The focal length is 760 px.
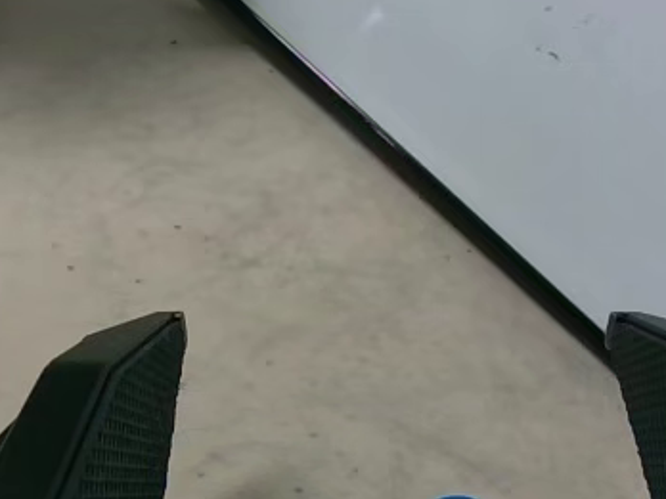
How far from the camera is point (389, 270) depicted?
0.179 meters

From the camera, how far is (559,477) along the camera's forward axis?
0.154 metres

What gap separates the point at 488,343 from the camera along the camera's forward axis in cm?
17.3

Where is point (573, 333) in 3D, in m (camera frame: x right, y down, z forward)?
(0.058, 0.020, 0.182)

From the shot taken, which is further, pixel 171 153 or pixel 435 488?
pixel 171 153

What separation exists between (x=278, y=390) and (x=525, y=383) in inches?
2.24

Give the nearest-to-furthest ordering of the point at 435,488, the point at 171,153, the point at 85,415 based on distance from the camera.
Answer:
the point at 85,415 → the point at 435,488 → the point at 171,153

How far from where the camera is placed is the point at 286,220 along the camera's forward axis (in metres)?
0.180

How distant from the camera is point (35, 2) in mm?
208

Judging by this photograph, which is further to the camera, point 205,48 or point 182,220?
point 205,48

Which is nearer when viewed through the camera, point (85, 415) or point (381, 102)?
point (85, 415)

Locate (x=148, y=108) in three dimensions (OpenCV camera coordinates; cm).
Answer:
(-4.7, -3.6, 19.2)

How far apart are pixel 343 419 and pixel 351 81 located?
0.094m

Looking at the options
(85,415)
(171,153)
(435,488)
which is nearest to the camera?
(85,415)

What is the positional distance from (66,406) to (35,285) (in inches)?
3.26

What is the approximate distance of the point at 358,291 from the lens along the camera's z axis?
17.2 centimetres

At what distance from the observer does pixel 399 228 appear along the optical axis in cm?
18.9

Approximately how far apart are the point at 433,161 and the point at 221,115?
0.187ft

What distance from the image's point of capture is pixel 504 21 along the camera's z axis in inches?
6.69

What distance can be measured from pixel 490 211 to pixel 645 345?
9.2 centimetres

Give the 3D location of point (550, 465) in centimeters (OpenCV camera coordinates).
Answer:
(4.5, 4.4, 15.5)

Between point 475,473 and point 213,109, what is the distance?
0.113 metres

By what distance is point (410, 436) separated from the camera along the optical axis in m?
0.151
